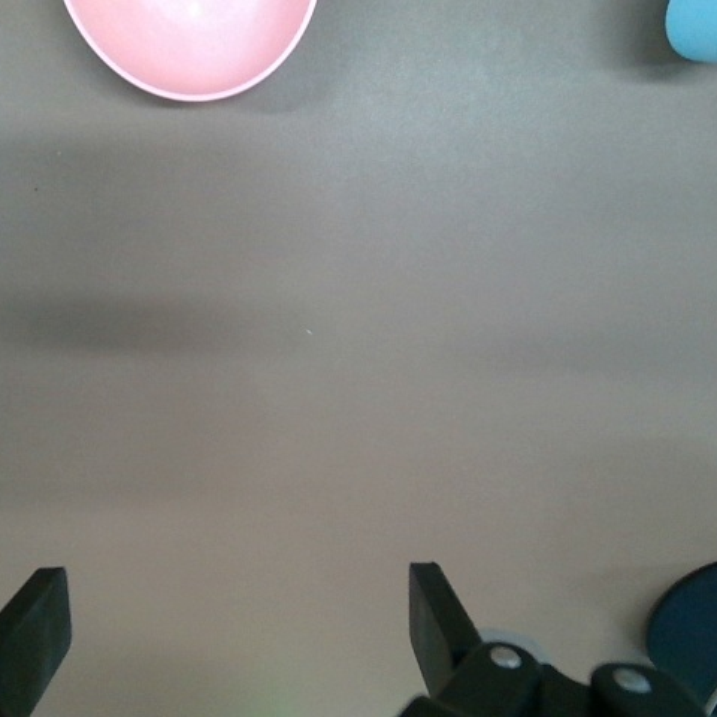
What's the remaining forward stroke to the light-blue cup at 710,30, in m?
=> 0.179
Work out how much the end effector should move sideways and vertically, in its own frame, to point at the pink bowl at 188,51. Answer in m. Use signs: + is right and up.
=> (-0.040, 0.218)
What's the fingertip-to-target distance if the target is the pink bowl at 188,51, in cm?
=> 29.5
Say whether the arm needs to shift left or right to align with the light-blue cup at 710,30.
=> right
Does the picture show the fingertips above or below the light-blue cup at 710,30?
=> below
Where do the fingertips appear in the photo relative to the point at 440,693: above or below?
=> above
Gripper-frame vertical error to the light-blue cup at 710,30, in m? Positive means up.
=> 0.223
